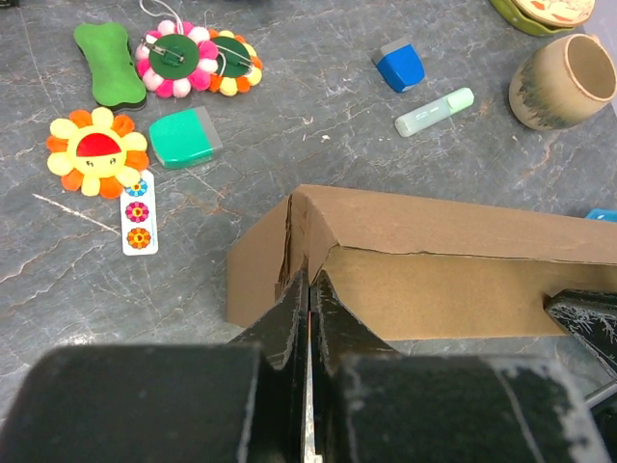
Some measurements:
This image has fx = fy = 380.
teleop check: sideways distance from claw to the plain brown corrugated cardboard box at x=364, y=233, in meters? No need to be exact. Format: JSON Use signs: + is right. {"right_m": 0.02}
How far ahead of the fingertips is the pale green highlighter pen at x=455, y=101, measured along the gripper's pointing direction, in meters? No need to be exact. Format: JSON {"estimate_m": 0.31}
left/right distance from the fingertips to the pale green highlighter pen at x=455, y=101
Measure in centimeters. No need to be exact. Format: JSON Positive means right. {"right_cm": 17}
